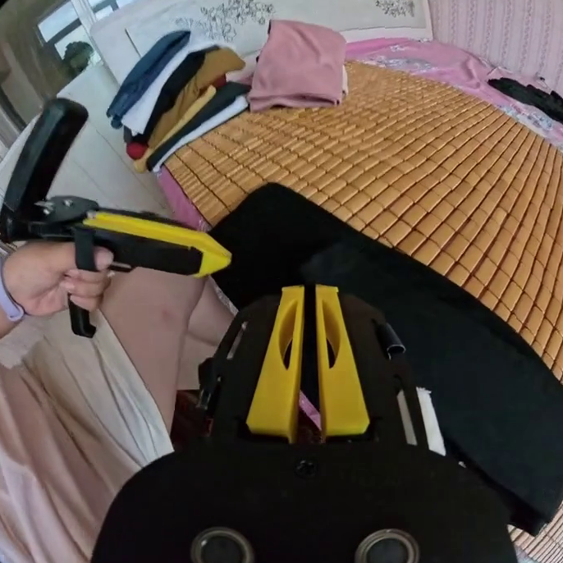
Which sits further from the lens, the surface at column 374, row 206 or the surface at column 251, row 123?
The surface at column 251, row 123
So which is further, the surface at column 279, row 189 or the surface at column 217, row 367?
The surface at column 279, row 189
Measure the surface at column 279, row 189 to the surface at column 217, row 367, straight line. [mm]
294 mm
How far is the surface at column 208, row 109 from me, looking through this camera? [mm]
468 mm
I want to know how far the surface at column 208, row 109 is from the surface at column 251, row 123. [mm]
120 mm
How much is the distance from the surface at column 127, row 200 to the surface at column 221, row 315? [mm]
929 mm
How much distance separates the camera from the surface at column 127, row 200? [mm]
973 mm
